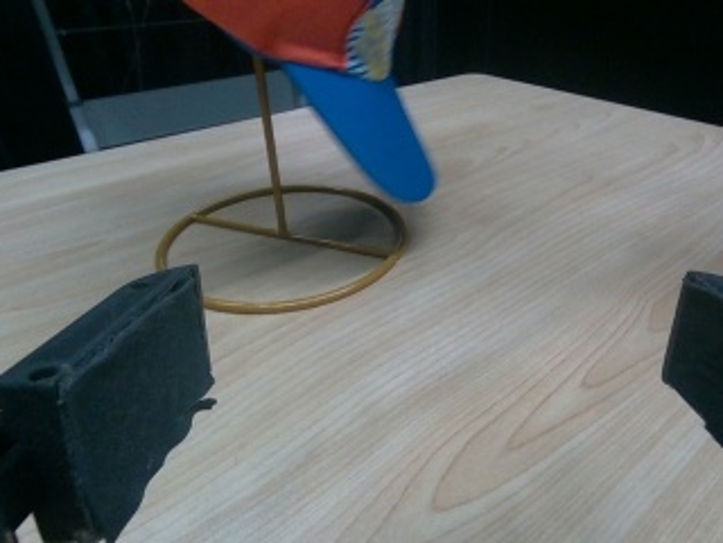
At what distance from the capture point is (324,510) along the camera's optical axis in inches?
6.68

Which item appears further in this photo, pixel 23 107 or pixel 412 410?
pixel 23 107

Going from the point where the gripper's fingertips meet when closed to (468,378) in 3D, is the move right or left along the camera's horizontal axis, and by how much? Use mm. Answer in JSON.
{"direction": "right", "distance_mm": 32}

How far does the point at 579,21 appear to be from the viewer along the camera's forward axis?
50.18 inches

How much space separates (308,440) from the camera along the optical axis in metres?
0.20

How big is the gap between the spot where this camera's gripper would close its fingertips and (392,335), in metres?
0.13

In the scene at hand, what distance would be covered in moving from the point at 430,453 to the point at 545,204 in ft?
0.78

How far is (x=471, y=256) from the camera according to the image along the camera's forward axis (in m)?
0.30

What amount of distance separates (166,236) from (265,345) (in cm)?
13.5

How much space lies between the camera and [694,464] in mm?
173

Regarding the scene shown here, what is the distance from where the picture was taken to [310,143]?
490 mm

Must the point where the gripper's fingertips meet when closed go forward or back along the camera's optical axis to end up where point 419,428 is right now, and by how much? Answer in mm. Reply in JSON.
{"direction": "forward", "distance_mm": 83}

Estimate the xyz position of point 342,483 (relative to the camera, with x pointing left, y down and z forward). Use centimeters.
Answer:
(0.7, 7.7, 17.8)

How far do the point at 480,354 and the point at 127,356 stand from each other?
0.18 metres

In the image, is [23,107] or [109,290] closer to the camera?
[109,290]

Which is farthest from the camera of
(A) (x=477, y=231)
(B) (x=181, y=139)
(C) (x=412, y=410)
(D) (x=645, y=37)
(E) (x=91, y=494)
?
(D) (x=645, y=37)

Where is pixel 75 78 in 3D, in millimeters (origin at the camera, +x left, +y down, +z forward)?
(897, -609, 1593)

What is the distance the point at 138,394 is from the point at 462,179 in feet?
1.19

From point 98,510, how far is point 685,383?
94 millimetres

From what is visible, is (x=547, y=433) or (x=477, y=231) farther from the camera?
(x=477, y=231)

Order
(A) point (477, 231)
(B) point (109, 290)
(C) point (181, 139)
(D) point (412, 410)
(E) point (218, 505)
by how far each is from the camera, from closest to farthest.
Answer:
(E) point (218, 505)
(D) point (412, 410)
(B) point (109, 290)
(A) point (477, 231)
(C) point (181, 139)

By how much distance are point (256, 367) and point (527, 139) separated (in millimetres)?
374

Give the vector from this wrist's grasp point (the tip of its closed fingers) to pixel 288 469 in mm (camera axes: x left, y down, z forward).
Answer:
(44, 66, 72)

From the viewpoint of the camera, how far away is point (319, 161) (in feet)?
1.48

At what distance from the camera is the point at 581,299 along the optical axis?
0.848ft

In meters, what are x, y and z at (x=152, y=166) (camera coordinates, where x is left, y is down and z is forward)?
(0.188, -0.095, 0.455)

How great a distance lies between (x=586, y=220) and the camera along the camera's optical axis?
0.33m
